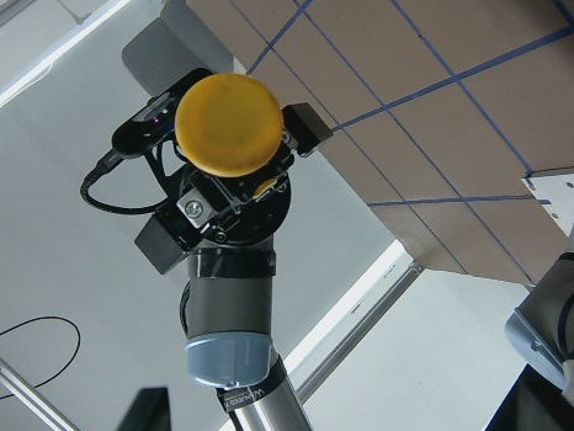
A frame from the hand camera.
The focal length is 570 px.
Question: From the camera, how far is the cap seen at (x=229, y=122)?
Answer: Approximately 0.28 meters.

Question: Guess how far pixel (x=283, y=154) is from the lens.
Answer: Approximately 0.31 meters.

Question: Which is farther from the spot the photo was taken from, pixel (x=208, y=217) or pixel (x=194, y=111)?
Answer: Pixel (x=208, y=217).

